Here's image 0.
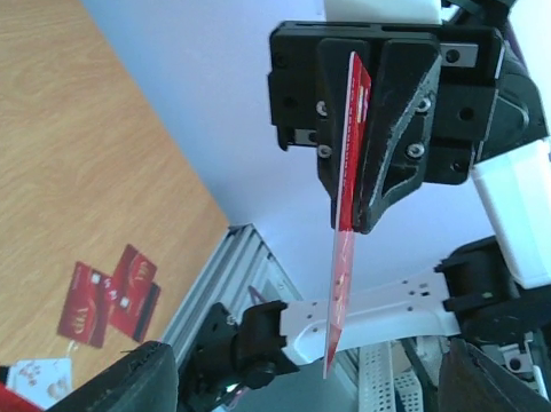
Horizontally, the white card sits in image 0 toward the left.
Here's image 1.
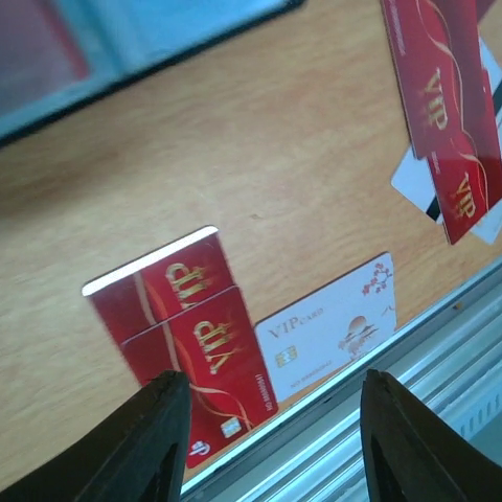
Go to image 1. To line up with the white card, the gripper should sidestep right.
